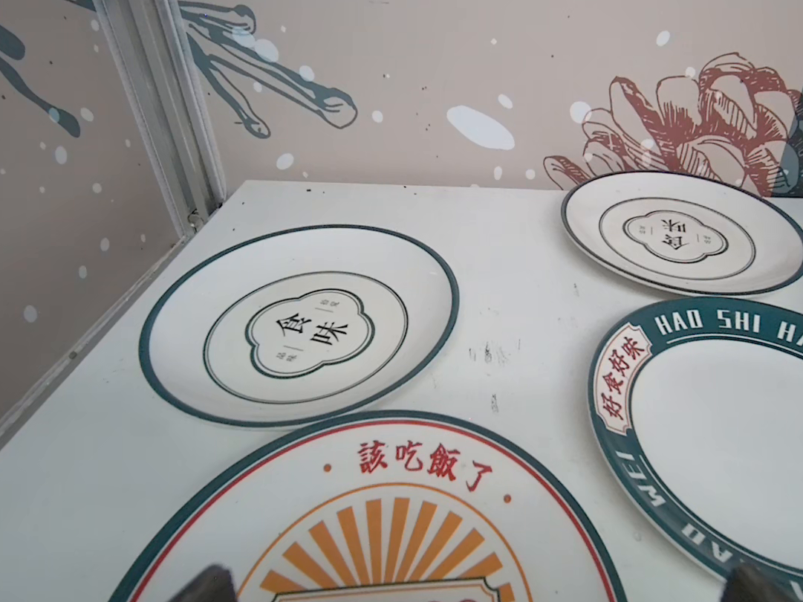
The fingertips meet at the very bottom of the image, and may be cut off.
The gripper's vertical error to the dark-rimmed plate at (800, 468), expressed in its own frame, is 8.4 cm down.
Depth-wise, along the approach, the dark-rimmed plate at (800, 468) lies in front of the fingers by 11.5 cm.
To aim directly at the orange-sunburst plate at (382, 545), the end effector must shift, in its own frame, down.
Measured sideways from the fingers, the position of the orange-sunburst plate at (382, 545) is 3.8 cm left.
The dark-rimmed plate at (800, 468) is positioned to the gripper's right.
